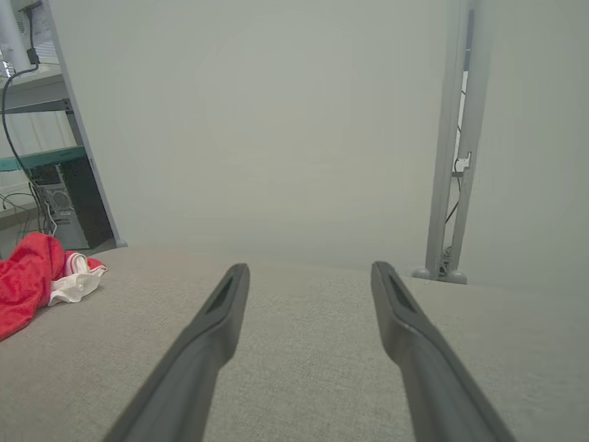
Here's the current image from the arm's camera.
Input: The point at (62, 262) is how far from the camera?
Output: Maybe 442 millimetres.
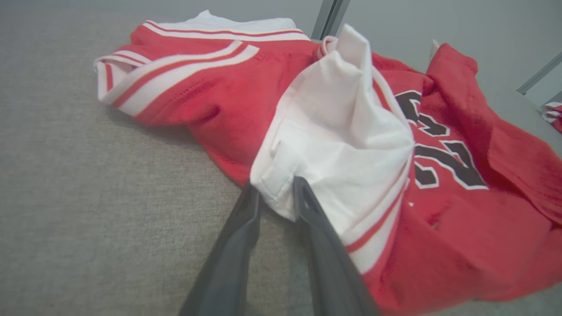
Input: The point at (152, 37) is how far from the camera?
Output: Maybe 163 millimetres.
